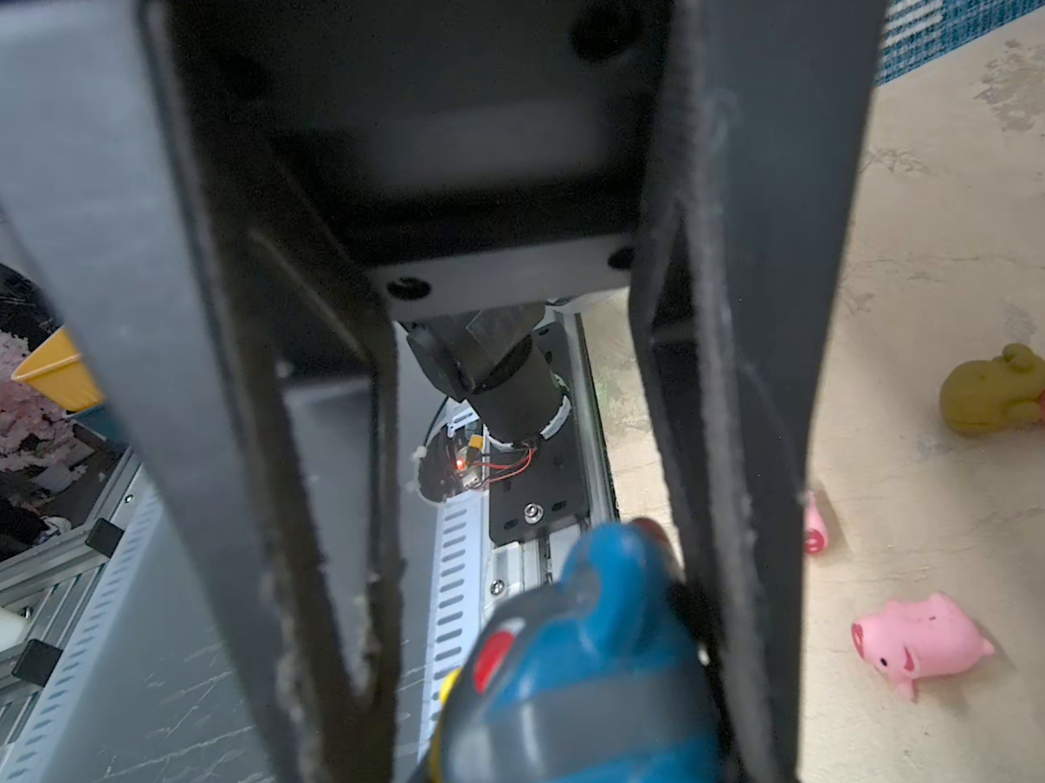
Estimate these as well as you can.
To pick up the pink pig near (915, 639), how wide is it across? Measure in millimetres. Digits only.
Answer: 41
